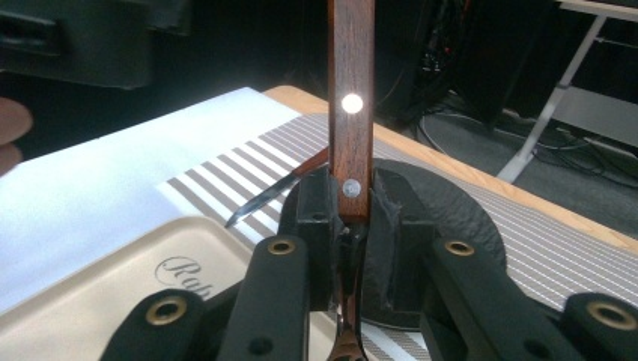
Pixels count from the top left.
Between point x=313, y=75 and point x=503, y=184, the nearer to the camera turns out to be point x=503, y=184.
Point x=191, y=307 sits 5.9 cm from the camera.
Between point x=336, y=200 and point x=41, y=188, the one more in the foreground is point x=336, y=200.
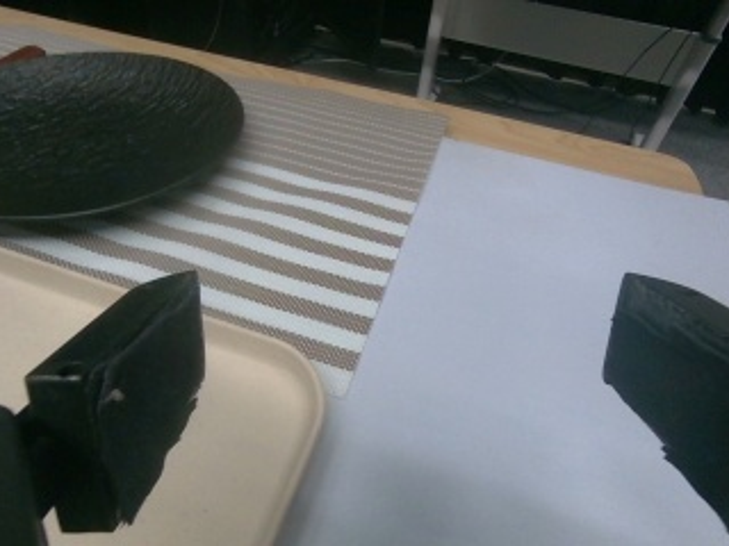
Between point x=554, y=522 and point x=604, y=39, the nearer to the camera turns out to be point x=554, y=522.
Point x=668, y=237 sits 32.2 cm from the camera.
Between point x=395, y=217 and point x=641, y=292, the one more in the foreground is point x=641, y=292.
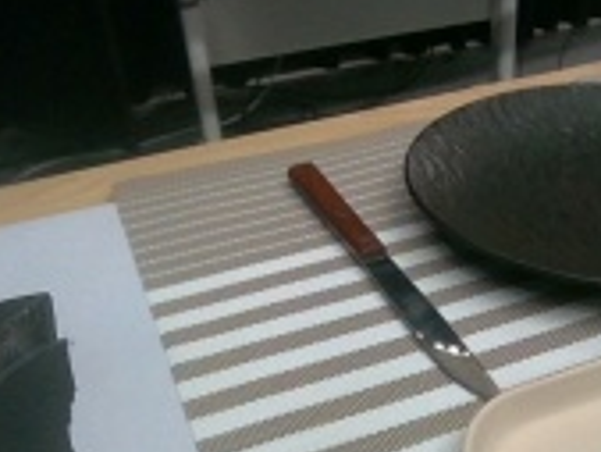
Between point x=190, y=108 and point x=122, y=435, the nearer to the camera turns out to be point x=122, y=435.
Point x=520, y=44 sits 245.5 cm from the camera.
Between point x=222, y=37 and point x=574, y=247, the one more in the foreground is point x=574, y=247.
